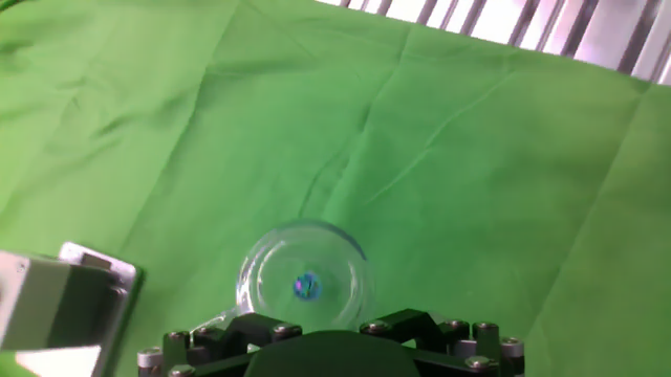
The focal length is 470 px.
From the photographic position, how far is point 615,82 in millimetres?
329

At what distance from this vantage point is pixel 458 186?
0.354 m

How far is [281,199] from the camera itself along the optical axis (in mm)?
412

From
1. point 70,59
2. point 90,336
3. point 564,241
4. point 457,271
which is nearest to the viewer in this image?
point 564,241

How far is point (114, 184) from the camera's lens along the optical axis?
492mm

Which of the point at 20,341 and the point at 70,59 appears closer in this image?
the point at 20,341

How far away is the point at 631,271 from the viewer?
0.298 m

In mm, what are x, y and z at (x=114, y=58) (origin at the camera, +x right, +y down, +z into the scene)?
(-254, -143, 540)

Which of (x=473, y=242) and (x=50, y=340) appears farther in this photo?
(x=50, y=340)

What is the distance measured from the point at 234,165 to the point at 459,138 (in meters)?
0.206

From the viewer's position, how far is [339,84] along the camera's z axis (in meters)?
0.418

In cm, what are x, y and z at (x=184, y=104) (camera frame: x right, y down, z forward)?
(-15.7, -8.1, 48.3)

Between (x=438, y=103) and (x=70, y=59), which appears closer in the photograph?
(x=438, y=103)

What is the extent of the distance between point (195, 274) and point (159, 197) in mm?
92

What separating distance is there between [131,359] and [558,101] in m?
0.416

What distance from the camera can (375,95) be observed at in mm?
401

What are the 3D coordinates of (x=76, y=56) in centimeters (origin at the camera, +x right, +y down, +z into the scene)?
(-31.3, -15.3, 56.7)

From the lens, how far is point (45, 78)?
0.580 m

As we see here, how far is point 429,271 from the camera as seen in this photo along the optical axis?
13.65 inches

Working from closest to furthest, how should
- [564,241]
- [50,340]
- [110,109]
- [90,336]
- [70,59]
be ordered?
[564,241] < [50,340] < [90,336] < [110,109] < [70,59]

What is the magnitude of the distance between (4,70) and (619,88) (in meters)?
0.696

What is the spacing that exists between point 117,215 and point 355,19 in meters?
0.303

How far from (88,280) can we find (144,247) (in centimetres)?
5.4
